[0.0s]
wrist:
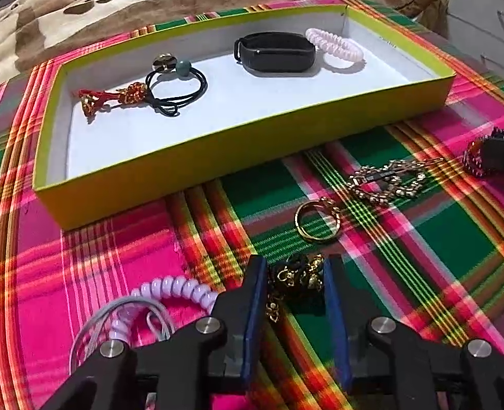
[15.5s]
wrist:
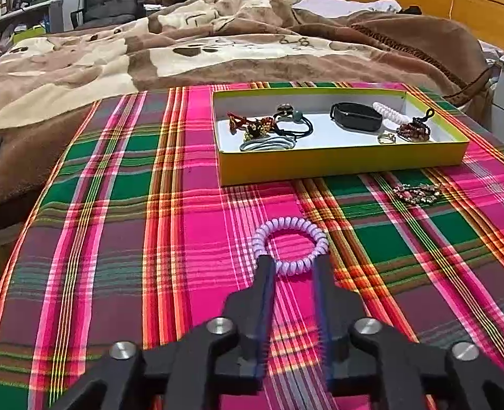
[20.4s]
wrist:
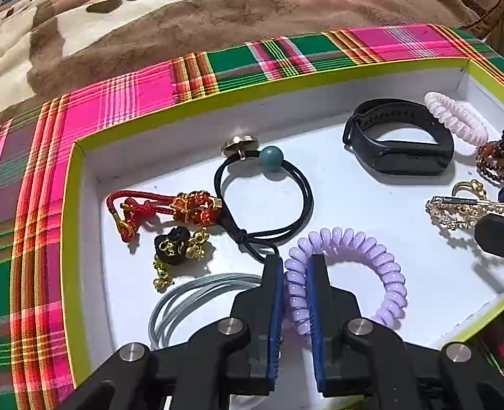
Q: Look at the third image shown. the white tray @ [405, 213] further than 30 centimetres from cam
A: No
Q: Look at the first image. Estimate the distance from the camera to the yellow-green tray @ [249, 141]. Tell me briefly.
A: It's roughly 15.9 centimetres from the lens.
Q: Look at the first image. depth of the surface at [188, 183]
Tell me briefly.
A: Looks like 16.4 centimetres.
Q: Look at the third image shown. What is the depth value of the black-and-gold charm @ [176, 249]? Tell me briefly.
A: Looks like 13.3 centimetres.
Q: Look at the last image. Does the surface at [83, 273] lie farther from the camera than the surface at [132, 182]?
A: No
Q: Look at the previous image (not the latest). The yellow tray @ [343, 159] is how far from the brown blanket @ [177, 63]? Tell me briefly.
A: ~62.9 centimetres
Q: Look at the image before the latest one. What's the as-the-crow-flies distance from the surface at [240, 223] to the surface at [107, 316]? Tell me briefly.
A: Looks like 12.2 centimetres.
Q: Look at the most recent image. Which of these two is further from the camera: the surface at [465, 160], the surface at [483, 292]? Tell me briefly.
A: The surface at [465, 160], I'd say.
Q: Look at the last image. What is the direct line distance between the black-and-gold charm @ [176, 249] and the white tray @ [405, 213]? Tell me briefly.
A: About 11.1 centimetres.
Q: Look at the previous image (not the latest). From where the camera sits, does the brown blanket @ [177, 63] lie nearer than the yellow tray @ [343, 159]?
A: No
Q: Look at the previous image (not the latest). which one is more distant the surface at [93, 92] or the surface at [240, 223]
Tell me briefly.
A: Probably the surface at [93, 92].
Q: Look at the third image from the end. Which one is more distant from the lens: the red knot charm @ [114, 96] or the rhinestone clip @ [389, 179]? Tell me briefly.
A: It would be the red knot charm.
